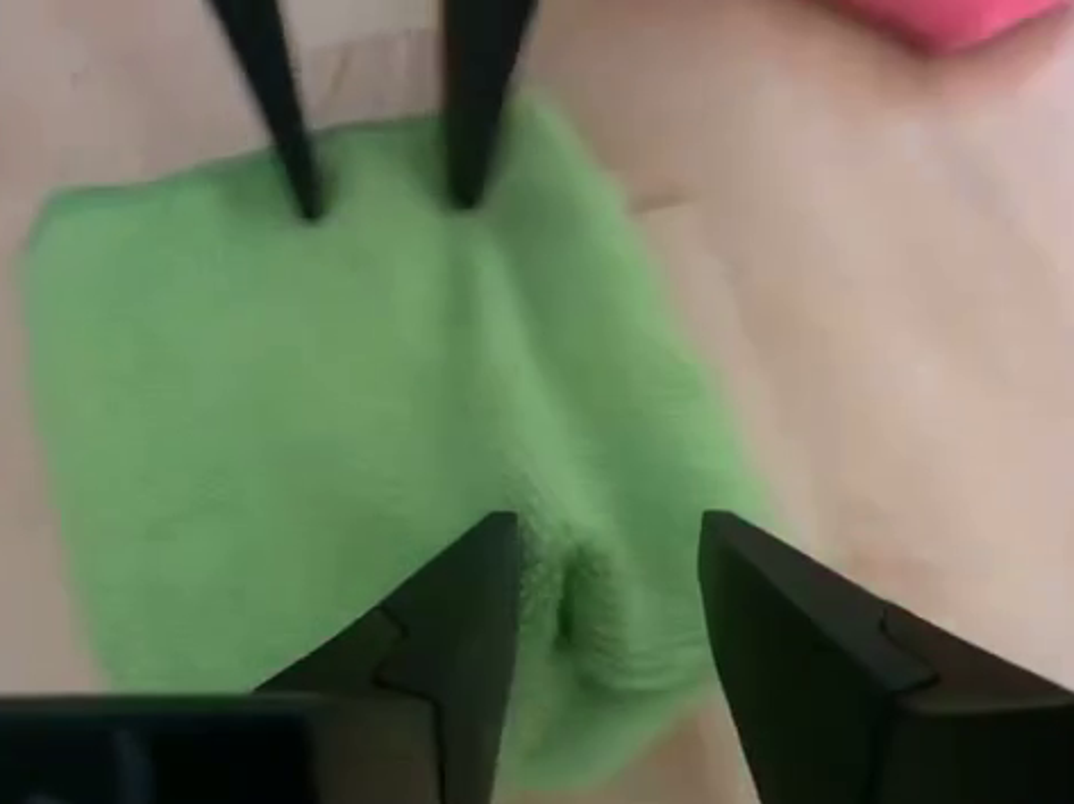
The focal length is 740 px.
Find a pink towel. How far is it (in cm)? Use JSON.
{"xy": [947, 32], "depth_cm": 21.7}
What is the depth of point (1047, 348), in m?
0.189
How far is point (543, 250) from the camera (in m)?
0.165
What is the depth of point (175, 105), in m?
0.202
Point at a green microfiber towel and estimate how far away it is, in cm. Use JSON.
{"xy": [332, 384], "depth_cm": 15.5}
